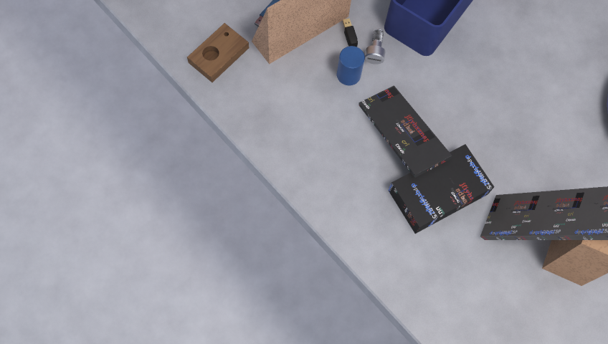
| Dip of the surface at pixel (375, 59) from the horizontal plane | 90° |
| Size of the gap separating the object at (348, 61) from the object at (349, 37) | 2.0 cm |
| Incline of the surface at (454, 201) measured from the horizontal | 0° |
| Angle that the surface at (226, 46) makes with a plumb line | 90° |
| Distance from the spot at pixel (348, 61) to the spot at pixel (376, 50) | 4.6 cm |
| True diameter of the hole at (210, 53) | 1.9 cm |
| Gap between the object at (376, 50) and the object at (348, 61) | 1.1 cm |
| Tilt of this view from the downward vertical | 21° |
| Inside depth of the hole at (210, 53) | 1.1 cm |
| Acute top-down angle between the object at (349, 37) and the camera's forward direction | 19° |
